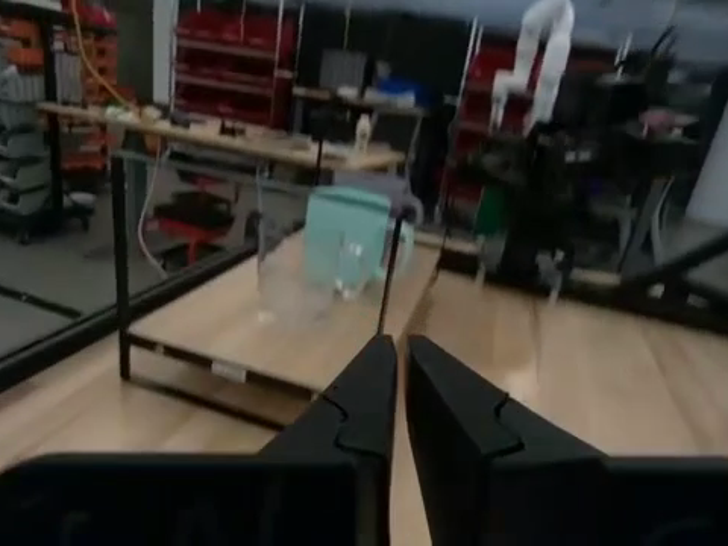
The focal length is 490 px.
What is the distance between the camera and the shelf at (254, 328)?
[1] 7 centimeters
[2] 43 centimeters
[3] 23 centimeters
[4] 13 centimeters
2
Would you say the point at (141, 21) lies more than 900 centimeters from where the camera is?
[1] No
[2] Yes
1
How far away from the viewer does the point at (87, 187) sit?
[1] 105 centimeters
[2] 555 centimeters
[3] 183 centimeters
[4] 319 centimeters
4
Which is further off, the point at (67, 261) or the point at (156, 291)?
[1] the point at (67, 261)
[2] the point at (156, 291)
1
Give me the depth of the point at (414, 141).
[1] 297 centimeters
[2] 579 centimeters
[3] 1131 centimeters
1
